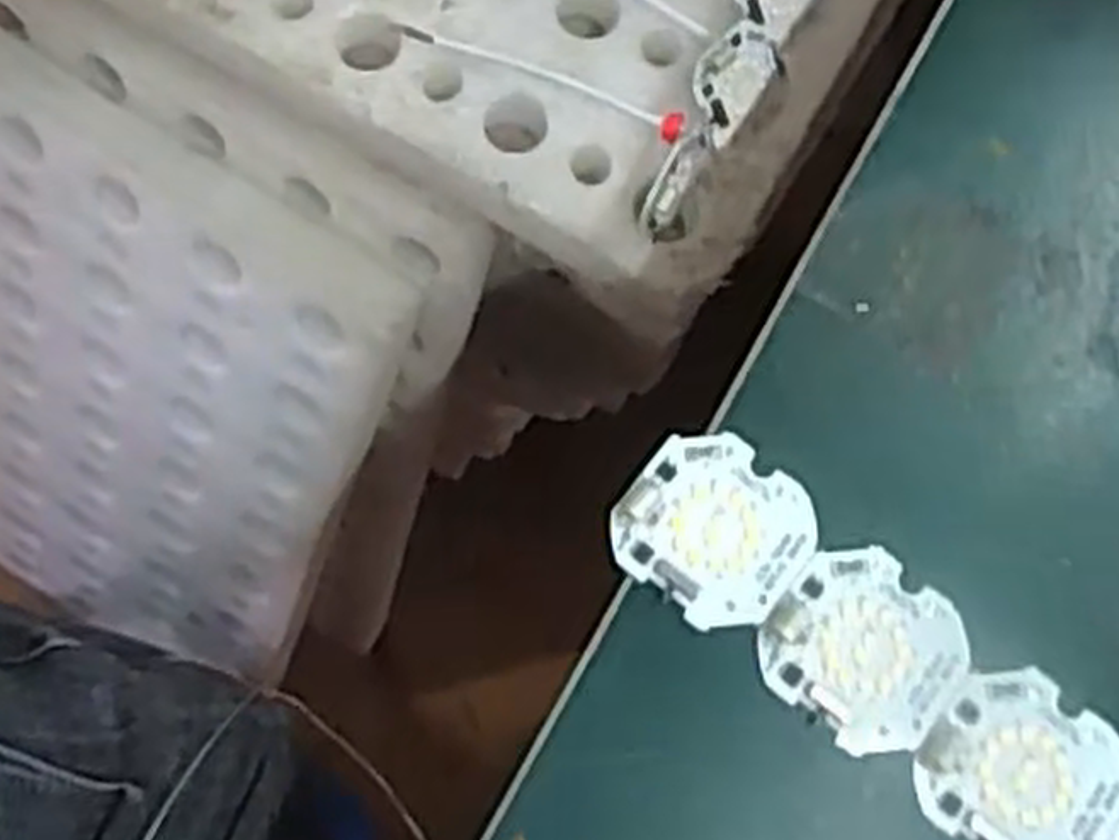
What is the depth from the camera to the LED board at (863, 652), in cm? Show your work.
Opposite edges: (786, 585), (945, 709)
True span across the line of sight ~ 5.2 cm
Apparent span = sqrt((945 - 786)**2 + (709 - 585)**2) = 202 px
Focal length ~ 1320 px
Distance from the camera = focal length * true span / apparent span = 1320 * 5.2 / 202 = 34.0 cm
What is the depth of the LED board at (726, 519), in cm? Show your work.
Opposite edges: (640, 471), (788, 584)
True span across the line of sight ~ 4.9 cm
Apparent span = sqrt((788 - 640)**2 + (584 - 471)**2) = 186 px
Distance from the camera = focal length * true span / apparent span = 1320 * 4.9 / 186 = 34.8 cm
